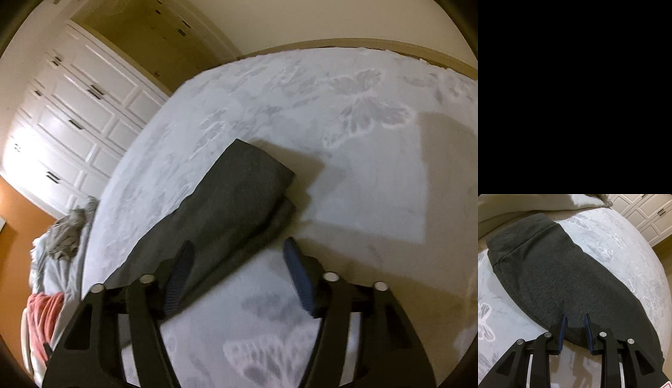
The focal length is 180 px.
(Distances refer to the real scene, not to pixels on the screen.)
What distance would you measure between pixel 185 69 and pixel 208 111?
3717 millimetres

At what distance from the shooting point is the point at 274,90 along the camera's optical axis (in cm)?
24.0

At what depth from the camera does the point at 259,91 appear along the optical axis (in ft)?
0.879

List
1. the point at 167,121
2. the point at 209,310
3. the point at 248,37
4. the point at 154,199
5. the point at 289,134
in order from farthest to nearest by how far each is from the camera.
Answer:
the point at 248,37 → the point at 167,121 → the point at 154,199 → the point at 289,134 → the point at 209,310

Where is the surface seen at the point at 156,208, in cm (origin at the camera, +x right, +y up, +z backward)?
(-14.1, -2.3, -29.3)

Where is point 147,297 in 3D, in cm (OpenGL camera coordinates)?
(-3.9, -4.4, -6.2)

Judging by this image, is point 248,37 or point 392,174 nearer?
point 392,174

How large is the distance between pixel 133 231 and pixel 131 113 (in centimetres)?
189.5

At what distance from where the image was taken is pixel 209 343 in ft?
0.362

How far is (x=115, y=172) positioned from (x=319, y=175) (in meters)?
1.522

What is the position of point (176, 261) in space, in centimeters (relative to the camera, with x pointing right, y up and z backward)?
(-3.3, -3.6, -9.0)

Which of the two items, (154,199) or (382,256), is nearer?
(382,256)

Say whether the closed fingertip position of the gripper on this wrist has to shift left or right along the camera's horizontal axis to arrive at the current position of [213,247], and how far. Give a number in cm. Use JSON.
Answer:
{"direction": "left", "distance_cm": 2.2}

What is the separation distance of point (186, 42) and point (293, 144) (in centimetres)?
383.6

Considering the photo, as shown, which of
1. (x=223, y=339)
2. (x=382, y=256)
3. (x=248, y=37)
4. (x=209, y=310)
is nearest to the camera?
(x=382, y=256)

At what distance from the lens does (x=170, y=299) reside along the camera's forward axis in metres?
0.073

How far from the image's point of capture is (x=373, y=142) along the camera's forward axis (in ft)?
0.358

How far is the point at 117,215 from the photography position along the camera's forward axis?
0.494 metres

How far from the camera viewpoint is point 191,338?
0.400 ft

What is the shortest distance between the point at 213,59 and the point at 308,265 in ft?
11.875

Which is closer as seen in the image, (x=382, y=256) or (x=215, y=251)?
(x=382, y=256)

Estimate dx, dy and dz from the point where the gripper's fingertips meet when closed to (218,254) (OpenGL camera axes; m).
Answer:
(-0.016, -0.011, -0.009)

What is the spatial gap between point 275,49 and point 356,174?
2152 millimetres

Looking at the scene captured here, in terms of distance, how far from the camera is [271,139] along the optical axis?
0.610 feet

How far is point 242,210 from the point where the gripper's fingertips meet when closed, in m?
0.026

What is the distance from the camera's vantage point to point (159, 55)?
262.5cm

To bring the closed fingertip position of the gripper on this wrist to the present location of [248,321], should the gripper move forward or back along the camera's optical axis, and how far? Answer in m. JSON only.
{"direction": "back", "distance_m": 0.024}
